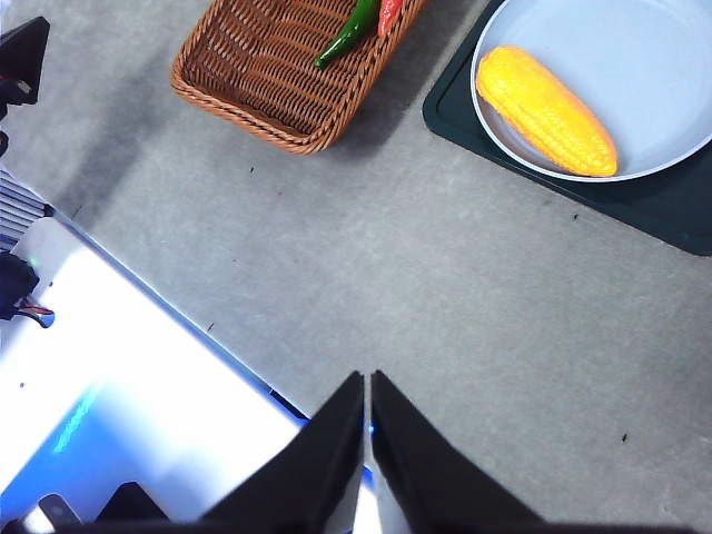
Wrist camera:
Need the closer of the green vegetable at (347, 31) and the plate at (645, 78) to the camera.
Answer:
The plate.
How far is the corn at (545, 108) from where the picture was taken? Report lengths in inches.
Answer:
14.6 in.
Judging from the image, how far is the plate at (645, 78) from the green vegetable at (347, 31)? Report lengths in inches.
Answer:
10.1 in.
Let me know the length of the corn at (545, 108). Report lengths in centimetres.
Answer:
13.5 cm.
